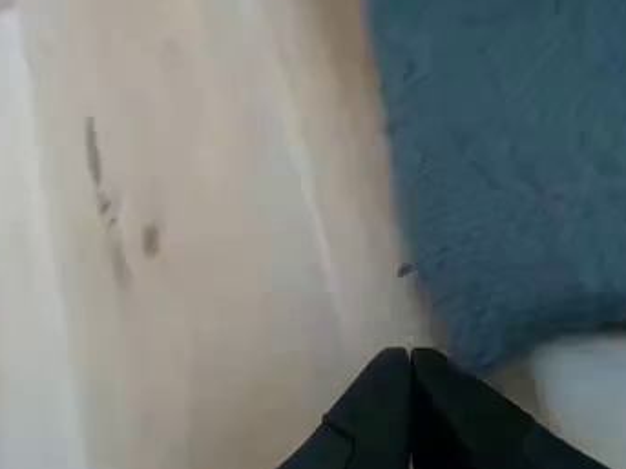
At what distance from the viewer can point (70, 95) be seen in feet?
0.46

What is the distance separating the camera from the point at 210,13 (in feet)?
0.46

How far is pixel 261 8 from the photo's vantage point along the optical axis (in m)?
0.14

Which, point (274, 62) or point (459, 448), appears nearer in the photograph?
point (459, 448)

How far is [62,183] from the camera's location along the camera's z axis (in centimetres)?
13.4

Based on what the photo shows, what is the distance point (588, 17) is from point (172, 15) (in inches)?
3.60

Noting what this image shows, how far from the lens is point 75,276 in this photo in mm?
126

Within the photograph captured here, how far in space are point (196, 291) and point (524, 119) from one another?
75 millimetres

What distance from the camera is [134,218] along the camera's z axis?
0.13m

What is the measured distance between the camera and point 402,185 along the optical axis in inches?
4.60

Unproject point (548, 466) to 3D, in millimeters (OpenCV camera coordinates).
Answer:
(25, 25, 59)

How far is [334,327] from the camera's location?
11.1 cm

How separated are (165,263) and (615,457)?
0.09 meters

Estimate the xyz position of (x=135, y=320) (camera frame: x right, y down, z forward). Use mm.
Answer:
(-35, 17, 120)

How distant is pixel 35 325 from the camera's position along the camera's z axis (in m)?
0.12

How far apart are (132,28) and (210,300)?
6.8 cm

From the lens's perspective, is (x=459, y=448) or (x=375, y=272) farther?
(x=375, y=272)

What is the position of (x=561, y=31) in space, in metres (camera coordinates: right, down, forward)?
(0.052, -0.042, 0.122)

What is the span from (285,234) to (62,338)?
0.164ft

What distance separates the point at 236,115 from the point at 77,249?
0.143 feet
